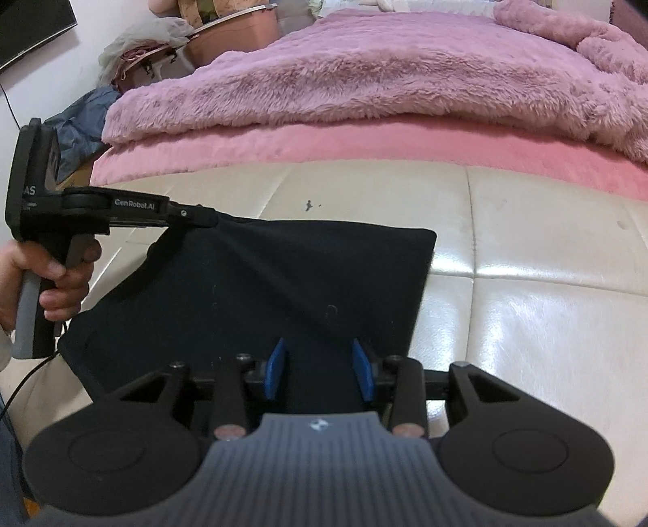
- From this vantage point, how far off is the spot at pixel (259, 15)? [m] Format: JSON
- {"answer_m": 1.328}
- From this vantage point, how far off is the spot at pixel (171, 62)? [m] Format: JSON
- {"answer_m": 1.367}
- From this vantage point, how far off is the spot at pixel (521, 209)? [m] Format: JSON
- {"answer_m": 0.226}
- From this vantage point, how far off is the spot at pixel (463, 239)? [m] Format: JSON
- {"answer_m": 0.220}
